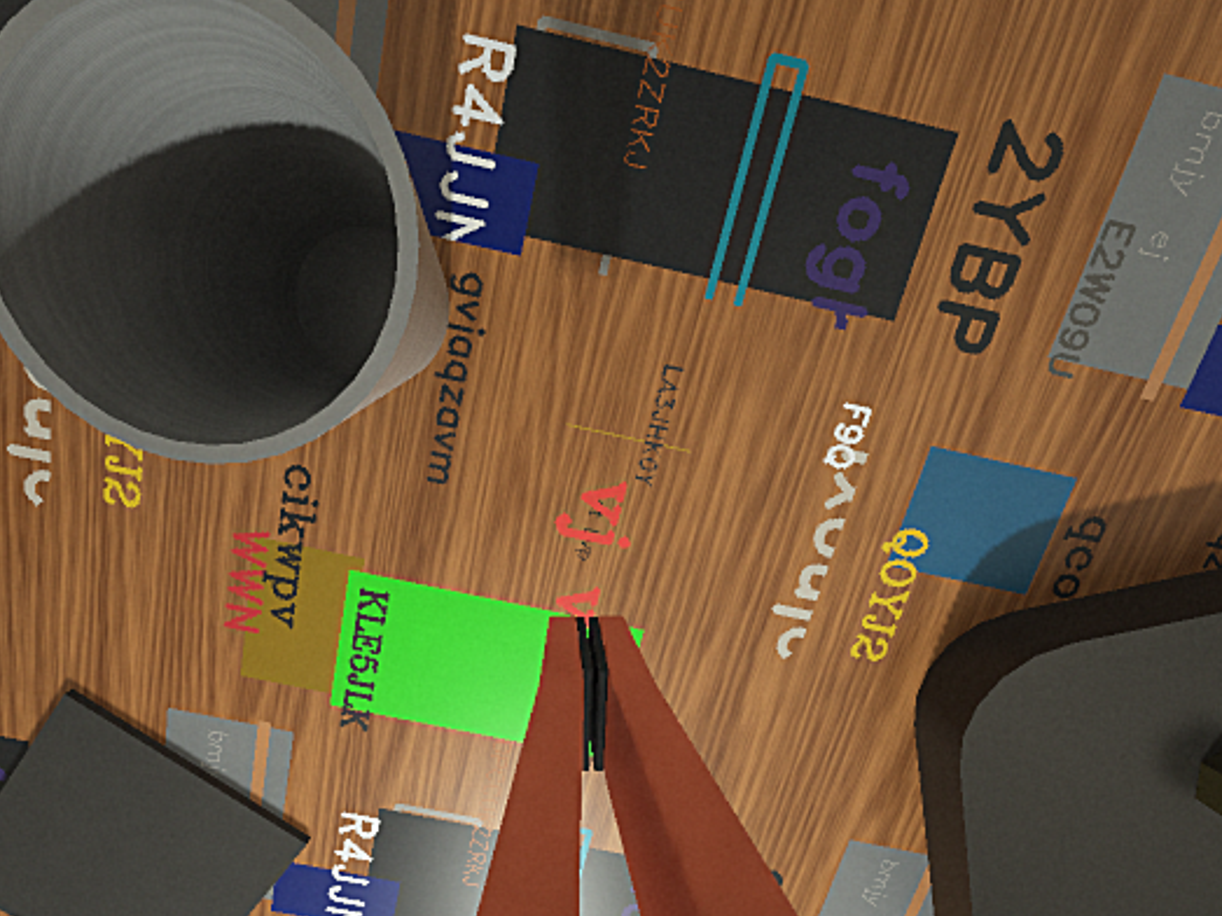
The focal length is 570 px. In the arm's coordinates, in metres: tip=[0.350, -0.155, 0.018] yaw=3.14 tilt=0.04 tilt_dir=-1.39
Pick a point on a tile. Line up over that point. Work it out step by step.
Tile: at (125, 849)
Spot straight below the gripper: (572, 563)
Offset right in the picture ≈ -0.163 m
Offset up in the picture ≈ -0.112 m
Picture right, in the arm's axes = (cos(yaw), sin(yaw)) = (cos(3.14), sin(3.14)) = (-1.000, 0.002)
Picture up, in the arm's axes = (-sin(yaw), cos(yaw)) = (-0.002, -1.000)
Move = offset right · picture right + offset up · picture up = -0.163 · (-1.000, 0.002) + (-0.112) · (-0.002, -1.000) = (0.163, 0.112) m
Goal = tip + move = (0.350, -0.155) + (0.163, 0.112) = (0.513, -0.043) m
Distance to move = √(0.163² + 0.112²) = 0.198 m
Lined up before moving (within 0.02 m)? 0.198 ≥ 0.02, so no
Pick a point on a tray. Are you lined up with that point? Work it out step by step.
Tray: at (1108, 830)
Spot straight below the gripper: (572, 563)
Offset right in the picture ≈ 0.194 m
Offset up in the picture ≈ -0.098 m
Picture right, in the arm's axes = (cos(yaw), sin(yaw)) = (cos(3.14), sin(3.14)) = (-1.000, 0.002)
Picture up, in the arm's axes = (-sin(yaw), cos(yaw)) = (-0.002, -1.000)
Move = offset right · picture right + offset up · picture up = 0.194 · (-1.000, 0.002) + (-0.098) · (-0.002, -1.000) = (-0.194, 0.098) m
Goal = tip + move = (0.350, -0.155) + (-0.194, 0.098) = (0.156, -0.057) m
Distance to move = √((-0.194)² + 0.098²) = 0.217 m
Lined up (within 0.02 m)? 0.217 ≥ 0.02, so no
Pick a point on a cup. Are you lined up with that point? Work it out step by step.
Cup: at (192, 213)
Spot straight below the gripper: (572, 563)
Offset right in the picture ≈ -0.083 m
Offset up in the picture ≈ 0.092 m
Picture right, in the arm's axes = (cos(yaw), sin(yaw)) = (cos(3.14), sin(3.14)) = (-1.000, 0.002)
Picture up, in the arm's axes = (-sin(yaw), cos(yaw)) = (-0.002, -1.000)
Move = offset right · picture right + offset up · picture up = -0.083 · (-1.000, 0.002) + 0.092 · (-0.002, -1.000) = (0.083, -0.092) m
Goal = tip + move = (0.350, -0.155) + (0.083, -0.092) = (0.433, -0.247) m
Distance to move = √(0.083² + (-0.092)²) = 0.124 m
Lined up (within 0.02 m)? 0.124 ≥ 0.02, so no
